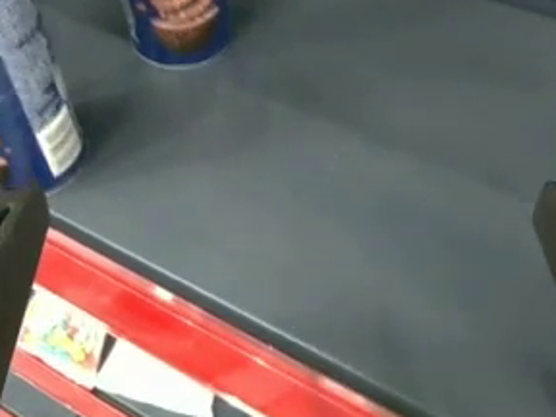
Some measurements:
The spot at <329, 26> appears at a camera distance of 43.5 cm.
Of the spot at <543, 116> and the spot at <195, 404>, the more distant from the viewpoint is the spot at <195, 404>.
The spot at <358, 66> is at a depth of 41.2 cm.
In the depth comparison of the spot at <506, 224> and the spot at <520, 26>, the closer one is the spot at <506, 224>.
From the lens, the spot at <417, 139> is about 37.4 cm away.
